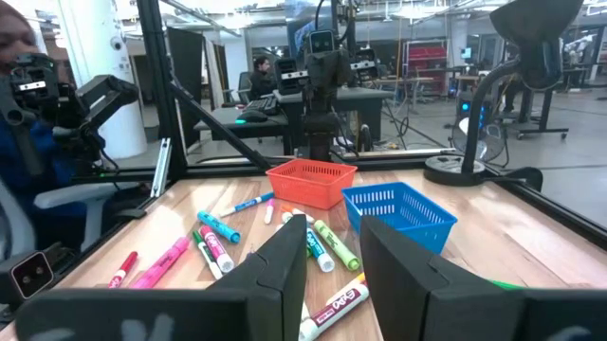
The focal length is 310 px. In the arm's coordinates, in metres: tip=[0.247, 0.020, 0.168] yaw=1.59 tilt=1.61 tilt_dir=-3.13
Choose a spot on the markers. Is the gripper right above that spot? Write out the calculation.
Markers: pixel (213, 237)
Where the gripper would land: below the picture
Error right in the picture ≈ -0.147 m
Error up in the picture ≈ 0.306 m
Picture right, in the arm's axes = (cos(yaw), sin(yaw)) = (cos(1.59), sin(1.59)) = (-0.019, 1.000)
Picture up, in the arm's axes = (-sin(yaw), cos(yaw)) = (-1.000, -0.019)
Move = error right * picture right + error up * picture up = -0.147 * (-0.019, 1.000) + 0.306 * (-1.000, -0.019) = (-0.303, -0.153) m
Target = tip + move = (0.247, 0.020) + (-0.303, -0.153) = (-0.056, -0.133) m
Distance to move = sqrt((-0.303)^2 + (-0.153)^2) = 0.339 m
Lined up (within 0.02 m)? 0.339 >= 0.02, so no
